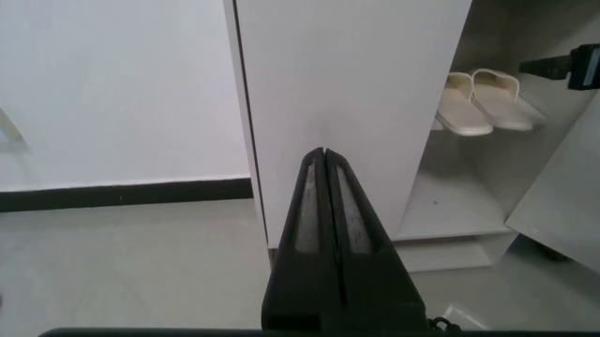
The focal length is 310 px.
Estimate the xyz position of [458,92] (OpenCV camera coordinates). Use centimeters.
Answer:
(30.7, -15.5, 57.1)

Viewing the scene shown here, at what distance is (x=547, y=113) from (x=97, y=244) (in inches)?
39.84

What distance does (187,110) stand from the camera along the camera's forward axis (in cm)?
69.7

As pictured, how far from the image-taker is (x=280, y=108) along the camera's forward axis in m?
0.40

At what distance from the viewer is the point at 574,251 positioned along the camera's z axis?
56.6 centimetres

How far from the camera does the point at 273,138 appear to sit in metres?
0.43

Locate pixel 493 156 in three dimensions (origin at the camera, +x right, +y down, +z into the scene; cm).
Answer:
(43.6, -3.8, 66.7)

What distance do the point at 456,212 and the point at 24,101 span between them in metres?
0.96

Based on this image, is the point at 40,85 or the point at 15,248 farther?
the point at 15,248

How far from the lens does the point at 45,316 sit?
0.65 meters

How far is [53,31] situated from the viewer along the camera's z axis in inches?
22.84

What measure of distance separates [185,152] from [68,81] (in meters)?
0.28

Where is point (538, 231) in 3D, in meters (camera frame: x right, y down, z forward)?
(0.478, 0.114, 0.593)

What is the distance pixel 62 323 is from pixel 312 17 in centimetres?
74.0

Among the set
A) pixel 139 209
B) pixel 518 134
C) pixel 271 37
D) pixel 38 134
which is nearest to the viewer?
pixel 271 37

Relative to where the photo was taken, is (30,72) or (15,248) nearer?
(30,72)

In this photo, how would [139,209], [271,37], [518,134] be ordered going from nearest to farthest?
[271,37]
[518,134]
[139,209]

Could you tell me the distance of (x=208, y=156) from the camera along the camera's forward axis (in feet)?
2.56

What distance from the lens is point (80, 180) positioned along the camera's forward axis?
793 millimetres

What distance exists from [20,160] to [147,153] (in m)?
0.31

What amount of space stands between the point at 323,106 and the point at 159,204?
2.096 feet

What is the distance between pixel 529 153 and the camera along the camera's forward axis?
566 mm

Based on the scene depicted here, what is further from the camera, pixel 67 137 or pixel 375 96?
pixel 67 137
